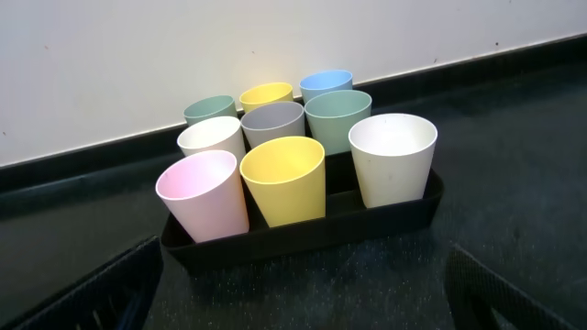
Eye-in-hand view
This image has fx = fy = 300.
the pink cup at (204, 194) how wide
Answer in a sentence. The pink cup at (204, 194) is roughly 6.8 centimeters across.
